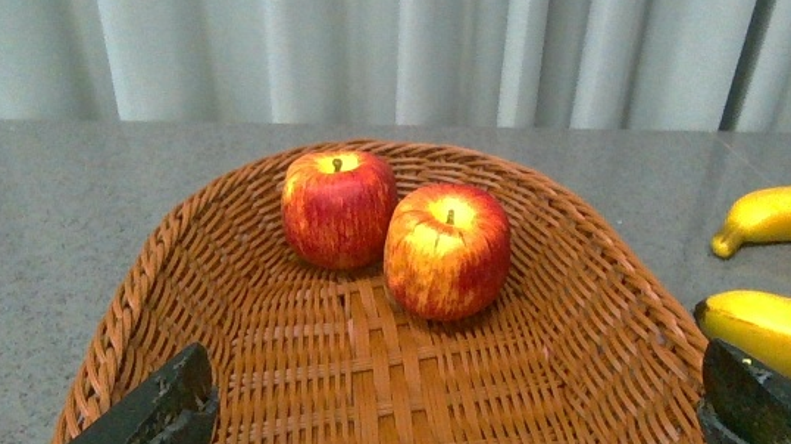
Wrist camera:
[request] So to get the wicker basket at column 522, row 434 to the banana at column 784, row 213, are we moving it closer to the camera or farther from the camera?
[reply] farther
[request] in the picture, is the banana down or up relative to the wicker basket at column 522, row 434?
[reply] up
[request] Horizontally in the photo, is the path from the banana to the apple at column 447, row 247 to the right or to the left?
[reply] left
[request] Is the end effector positioned to the left of the wicker basket at column 522, row 434? Write 1 for yes and 0 for no.
[reply] 1
